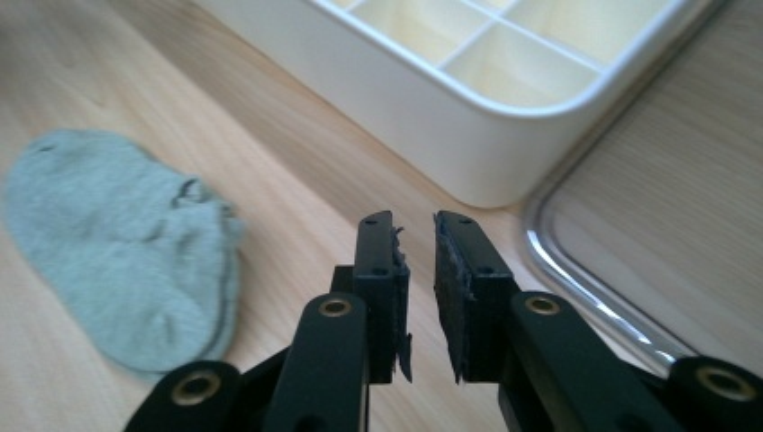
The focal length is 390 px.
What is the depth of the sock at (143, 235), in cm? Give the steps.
Actual size ≈ 8.5 cm
Endpoints: (62, 301), (206, 185)
Size in pixels = √((206 − 62)² + (301 − 185)²) = 185 px
Depth = focal length × actual size ÷ size in pixels = 390 × 8.5 ÷ 185 = 17.9 cm
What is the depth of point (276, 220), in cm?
19.3
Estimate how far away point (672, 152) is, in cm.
19.3
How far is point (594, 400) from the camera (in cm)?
4.9
